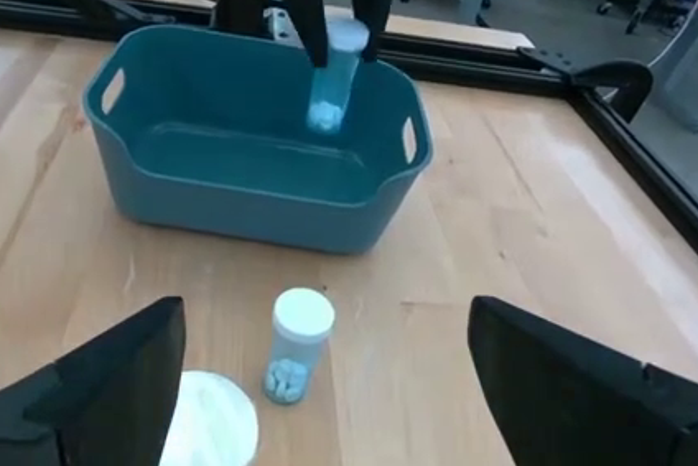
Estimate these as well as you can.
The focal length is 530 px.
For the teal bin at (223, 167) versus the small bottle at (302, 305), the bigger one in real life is the teal bin.
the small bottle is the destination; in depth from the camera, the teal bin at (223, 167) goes closer
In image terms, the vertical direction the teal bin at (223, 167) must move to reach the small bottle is down.
